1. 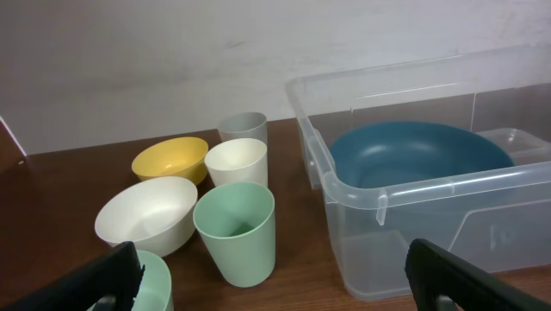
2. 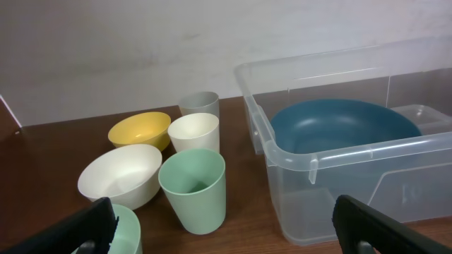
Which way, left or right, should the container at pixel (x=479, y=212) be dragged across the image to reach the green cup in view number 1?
left

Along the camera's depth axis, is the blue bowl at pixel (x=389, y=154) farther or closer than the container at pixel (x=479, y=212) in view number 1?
farther

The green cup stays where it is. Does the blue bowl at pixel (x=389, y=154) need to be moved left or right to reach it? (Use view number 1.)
left

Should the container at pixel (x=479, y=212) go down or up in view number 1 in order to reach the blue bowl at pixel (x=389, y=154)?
up

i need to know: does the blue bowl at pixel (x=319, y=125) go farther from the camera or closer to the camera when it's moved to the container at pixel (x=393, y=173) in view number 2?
closer

